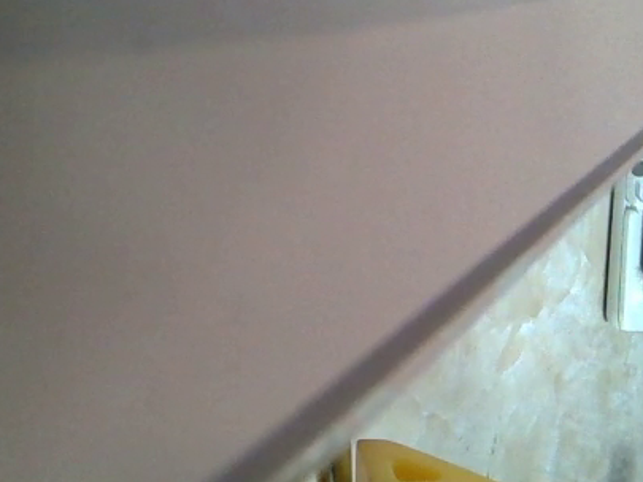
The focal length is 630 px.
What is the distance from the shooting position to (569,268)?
1.044ft

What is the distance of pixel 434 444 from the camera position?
0.704ft

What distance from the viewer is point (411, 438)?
20.2 centimetres

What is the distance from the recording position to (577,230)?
32.5 cm

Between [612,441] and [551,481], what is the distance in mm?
109

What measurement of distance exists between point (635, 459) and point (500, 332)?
269 millimetres

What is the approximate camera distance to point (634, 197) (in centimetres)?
36.6

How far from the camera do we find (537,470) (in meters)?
0.295

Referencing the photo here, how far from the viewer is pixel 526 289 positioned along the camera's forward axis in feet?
0.901

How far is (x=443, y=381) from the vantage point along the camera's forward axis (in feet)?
0.715

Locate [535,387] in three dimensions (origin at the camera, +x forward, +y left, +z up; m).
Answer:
(0.289, -0.095, -0.066)

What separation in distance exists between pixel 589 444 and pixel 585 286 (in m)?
0.093

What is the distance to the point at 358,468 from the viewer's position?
7.9 centimetres

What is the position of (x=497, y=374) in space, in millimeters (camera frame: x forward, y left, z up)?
(254, -69, -53)

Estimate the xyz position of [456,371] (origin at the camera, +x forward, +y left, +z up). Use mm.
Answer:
(225, -47, -46)
